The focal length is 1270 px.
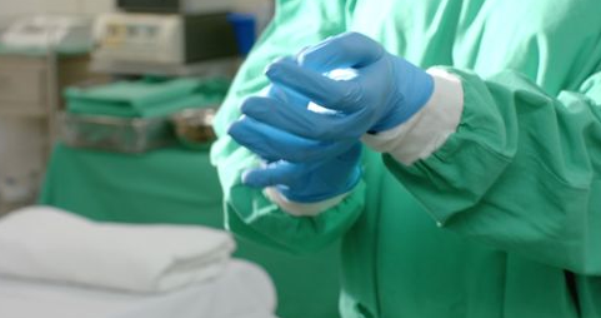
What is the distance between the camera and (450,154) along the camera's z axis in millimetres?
976

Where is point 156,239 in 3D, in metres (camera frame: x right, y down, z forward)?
(-0.26, 0.15, 2.28)

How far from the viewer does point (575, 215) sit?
39.5 inches

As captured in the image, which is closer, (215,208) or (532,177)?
(532,177)

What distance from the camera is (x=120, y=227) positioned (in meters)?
2.37

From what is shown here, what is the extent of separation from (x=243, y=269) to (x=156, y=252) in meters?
0.20

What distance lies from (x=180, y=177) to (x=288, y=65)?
243 centimetres

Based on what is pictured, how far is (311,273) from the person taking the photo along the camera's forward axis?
3125 mm

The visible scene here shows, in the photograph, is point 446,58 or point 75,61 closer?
point 446,58

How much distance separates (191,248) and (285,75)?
135 cm

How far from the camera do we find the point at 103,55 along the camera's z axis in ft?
12.4

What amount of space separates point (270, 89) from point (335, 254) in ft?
6.98

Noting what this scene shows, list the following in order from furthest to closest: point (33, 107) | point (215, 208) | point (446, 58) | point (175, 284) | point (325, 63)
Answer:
1. point (33, 107)
2. point (215, 208)
3. point (175, 284)
4. point (446, 58)
5. point (325, 63)

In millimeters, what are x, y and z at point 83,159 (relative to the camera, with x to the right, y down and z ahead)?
(-590, 2, 3433)

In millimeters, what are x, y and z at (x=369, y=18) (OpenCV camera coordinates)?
(68, -139, 1252)

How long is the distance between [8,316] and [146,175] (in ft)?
4.44

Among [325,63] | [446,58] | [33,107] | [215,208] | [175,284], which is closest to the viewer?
[325,63]

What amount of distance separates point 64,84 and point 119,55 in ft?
1.11

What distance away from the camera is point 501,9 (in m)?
1.15

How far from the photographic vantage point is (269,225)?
3.97 feet

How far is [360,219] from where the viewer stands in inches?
49.3

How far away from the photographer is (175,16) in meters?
3.70

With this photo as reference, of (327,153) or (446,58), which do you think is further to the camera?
(446,58)
